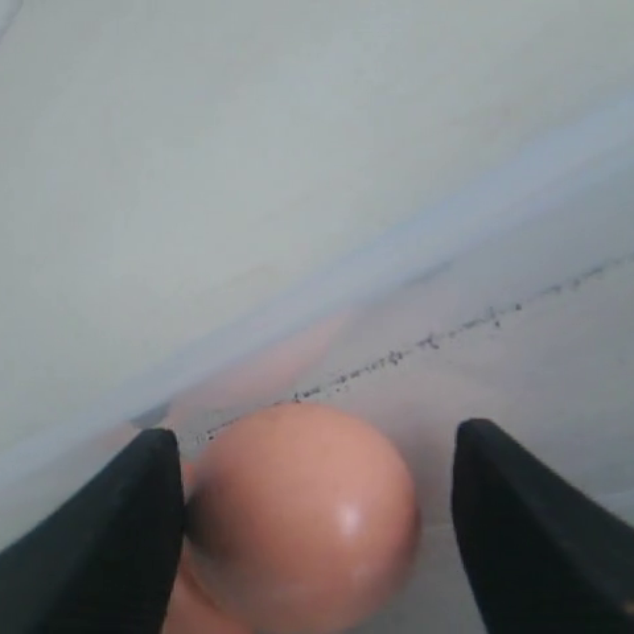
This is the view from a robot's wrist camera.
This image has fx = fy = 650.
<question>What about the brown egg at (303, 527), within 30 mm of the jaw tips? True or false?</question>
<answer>true</answer>
